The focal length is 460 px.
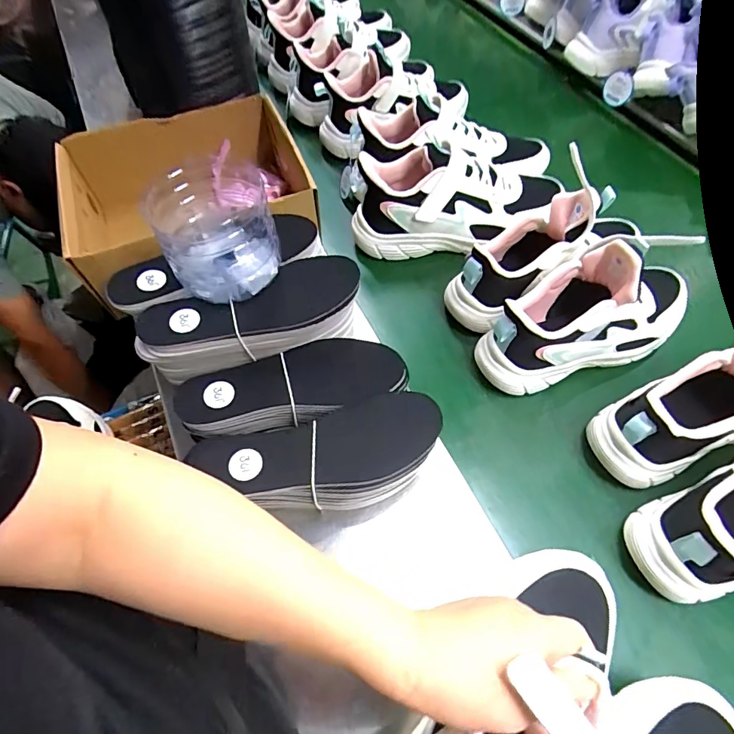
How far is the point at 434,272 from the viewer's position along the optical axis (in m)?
0.624

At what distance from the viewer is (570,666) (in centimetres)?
24.8

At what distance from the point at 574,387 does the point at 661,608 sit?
0.707 feet

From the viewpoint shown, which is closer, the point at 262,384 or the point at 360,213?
the point at 262,384

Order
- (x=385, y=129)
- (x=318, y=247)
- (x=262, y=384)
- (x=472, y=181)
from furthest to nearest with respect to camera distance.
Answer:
(x=385, y=129)
(x=472, y=181)
(x=318, y=247)
(x=262, y=384)

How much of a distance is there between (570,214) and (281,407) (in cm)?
36.5

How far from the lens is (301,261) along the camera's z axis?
461 mm

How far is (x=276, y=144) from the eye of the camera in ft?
1.971

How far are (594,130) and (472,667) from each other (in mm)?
847

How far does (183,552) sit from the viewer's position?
0.218 m

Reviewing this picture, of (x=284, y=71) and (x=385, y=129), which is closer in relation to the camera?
(x=385, y=129)

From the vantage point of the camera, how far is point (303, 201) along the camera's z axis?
0.489m

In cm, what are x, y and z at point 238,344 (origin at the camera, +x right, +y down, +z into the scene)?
(-12.0, -2.1, 42.7)

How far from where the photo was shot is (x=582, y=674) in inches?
9.78

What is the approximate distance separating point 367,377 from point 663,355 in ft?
1.172

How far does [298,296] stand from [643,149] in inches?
26.23

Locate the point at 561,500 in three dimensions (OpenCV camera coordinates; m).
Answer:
(0.190, 0.130, 0.446)

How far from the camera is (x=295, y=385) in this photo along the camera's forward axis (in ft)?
1.397

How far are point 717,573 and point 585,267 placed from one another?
0.935ft

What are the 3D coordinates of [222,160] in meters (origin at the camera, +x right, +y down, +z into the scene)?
(-0.216, -0.309, 0.686)

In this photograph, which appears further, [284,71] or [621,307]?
[284,71]

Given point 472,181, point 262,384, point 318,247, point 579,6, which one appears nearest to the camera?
point 262,384

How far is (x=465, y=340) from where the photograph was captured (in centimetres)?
53.8
